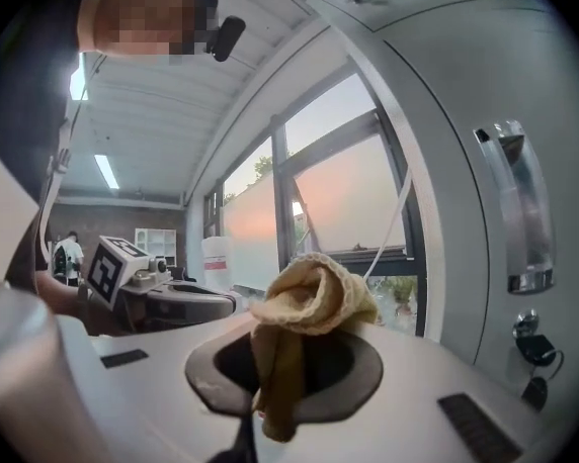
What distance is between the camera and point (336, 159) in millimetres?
1054

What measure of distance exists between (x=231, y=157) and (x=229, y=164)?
18.7cm

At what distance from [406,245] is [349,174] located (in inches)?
24.31

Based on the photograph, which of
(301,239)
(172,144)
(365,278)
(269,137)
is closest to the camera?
(365,278)

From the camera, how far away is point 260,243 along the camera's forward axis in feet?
5.433

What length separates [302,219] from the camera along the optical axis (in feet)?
4.363

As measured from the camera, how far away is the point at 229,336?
0.196 ft

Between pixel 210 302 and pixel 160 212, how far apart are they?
4.113 meters

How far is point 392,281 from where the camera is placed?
2.821 ft

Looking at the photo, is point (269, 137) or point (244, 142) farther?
point (244, 142)

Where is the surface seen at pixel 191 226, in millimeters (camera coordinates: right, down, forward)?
(-2085, -109, 2947)

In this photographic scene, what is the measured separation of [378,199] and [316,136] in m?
0.727

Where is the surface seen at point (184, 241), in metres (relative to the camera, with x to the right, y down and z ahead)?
(-2.483, 0.213, 3.211)

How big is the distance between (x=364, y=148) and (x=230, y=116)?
4.921 feet

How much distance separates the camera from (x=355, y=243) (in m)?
1.023

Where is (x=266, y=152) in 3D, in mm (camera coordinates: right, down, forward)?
(-262, -916, 1645)

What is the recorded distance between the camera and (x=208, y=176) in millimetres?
2506

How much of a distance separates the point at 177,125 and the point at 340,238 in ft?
7.883

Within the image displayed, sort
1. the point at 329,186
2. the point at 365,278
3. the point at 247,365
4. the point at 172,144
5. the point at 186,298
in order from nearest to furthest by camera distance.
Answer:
the point at 247,365 < the point at 186,298 < the point at 365,278 < the point at 329,186 < the point at 172,144

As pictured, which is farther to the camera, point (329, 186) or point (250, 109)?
point (250, 109)

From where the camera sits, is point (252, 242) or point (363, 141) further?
point (252, 242)

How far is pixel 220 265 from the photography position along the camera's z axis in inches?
44.09

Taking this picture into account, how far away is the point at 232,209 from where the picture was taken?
2235mm
